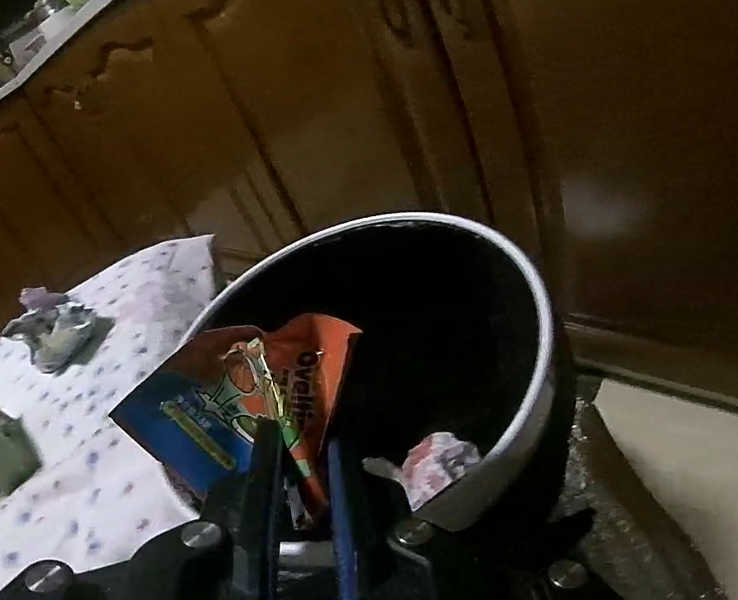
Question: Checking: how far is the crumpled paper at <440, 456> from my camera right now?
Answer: Its depth is about 333 mm.

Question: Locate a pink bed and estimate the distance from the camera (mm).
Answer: The camera can't see the pink bed from here.

